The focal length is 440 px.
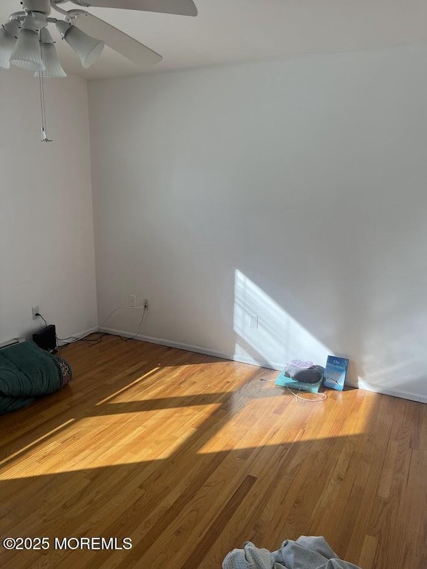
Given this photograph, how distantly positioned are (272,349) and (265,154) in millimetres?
1635

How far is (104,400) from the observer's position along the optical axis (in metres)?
3.20

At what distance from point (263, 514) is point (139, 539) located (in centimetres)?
59

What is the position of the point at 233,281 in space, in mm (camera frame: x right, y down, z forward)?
(179, -29, 3834)

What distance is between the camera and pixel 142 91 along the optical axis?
155 inches

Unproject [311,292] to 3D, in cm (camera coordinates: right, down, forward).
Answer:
(79, 6, 351)

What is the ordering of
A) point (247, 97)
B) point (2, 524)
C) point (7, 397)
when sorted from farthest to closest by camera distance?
point (247, 97)
point (7, 397)
point (2, 524)

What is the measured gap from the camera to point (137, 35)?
9.45ft

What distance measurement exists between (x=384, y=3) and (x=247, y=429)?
8.48 ft

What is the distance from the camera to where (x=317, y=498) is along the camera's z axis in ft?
7.31

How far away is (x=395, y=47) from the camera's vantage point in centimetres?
295

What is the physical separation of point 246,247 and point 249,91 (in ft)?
4.07

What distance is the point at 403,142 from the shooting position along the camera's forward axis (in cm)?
303

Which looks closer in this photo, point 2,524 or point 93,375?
point 2,524

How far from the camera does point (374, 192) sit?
10.4 feet

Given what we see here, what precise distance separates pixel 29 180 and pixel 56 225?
1.60 ft

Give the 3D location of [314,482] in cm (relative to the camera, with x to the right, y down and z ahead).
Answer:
(54, 106, 235)

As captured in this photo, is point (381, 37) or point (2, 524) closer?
point (2, 524)

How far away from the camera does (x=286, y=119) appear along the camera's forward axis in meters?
3.38

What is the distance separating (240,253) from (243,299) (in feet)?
1.31

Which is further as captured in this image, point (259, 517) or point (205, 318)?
point (205, 318)

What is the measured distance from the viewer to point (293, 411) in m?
3.09

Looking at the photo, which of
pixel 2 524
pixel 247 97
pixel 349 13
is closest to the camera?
pixel 2 524
